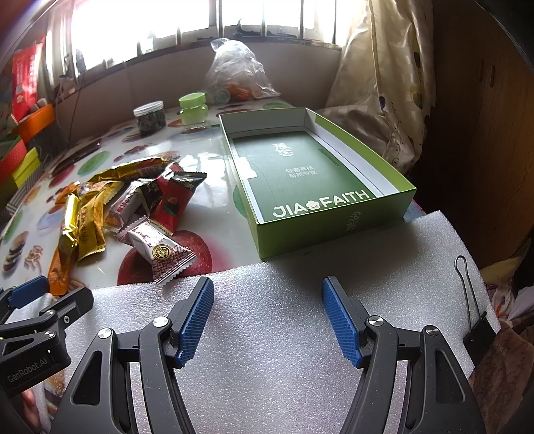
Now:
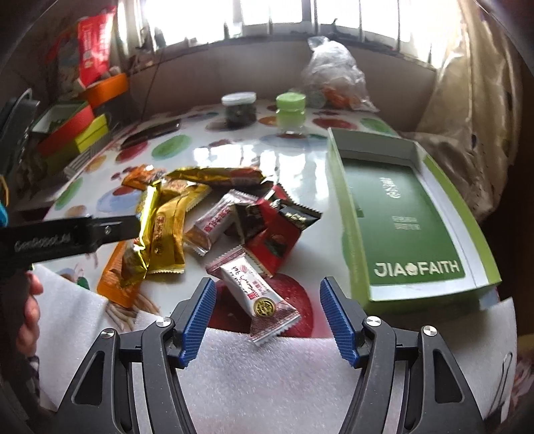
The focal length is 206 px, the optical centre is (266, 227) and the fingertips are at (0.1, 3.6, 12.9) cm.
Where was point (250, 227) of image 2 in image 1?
[152, 200]
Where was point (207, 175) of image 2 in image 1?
[119, 173]
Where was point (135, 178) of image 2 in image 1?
[65, 194]
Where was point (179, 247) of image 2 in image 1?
[99, 230]
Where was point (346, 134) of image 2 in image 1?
[238, 115]
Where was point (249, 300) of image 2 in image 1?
[149, 249]
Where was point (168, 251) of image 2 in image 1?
[91, 237]
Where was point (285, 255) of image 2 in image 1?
[180, 212]
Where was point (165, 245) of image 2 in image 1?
[88, 233]
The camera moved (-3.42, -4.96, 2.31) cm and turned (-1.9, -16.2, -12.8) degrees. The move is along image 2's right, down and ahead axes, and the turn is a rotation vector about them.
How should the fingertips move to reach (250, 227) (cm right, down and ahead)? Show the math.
Same point in image 1: (152, 200)
Lens distortion: too large to triangulate
Depth ≈ 17.3 cm
Right of the camera = (x − centre x) × depth / focal length = (250 − 266) × 17.3 / 206 = -1.3 cm
Down from the camera = (y − centre y) × depth / focal length = (227 − 227) × 17.3 / 206 = 0.0 cm
Offset = (right, down, depth) − fingertips = (-1.3, 0.0, 17.3) − (0.1, 3.6, 12.9) = (-1.4, -3.6, 4.4) cm
Between the fingers? no
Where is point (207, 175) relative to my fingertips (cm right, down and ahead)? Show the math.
Same point in image 1: (119, 173)
Lens distortion: too large to triangulate
Depth ≈ 21.9 cm
Right of the camera ≈ -6.6 cm
Down from the camera ≈ -5.8 cm
Offset = (right, down, depth) − fingertips = (-6.6, -5.8, 21.9) − (0.1, 3.6, 12.9) = (-6.7, -9.4, 9.0) cm
Between the fingers? no
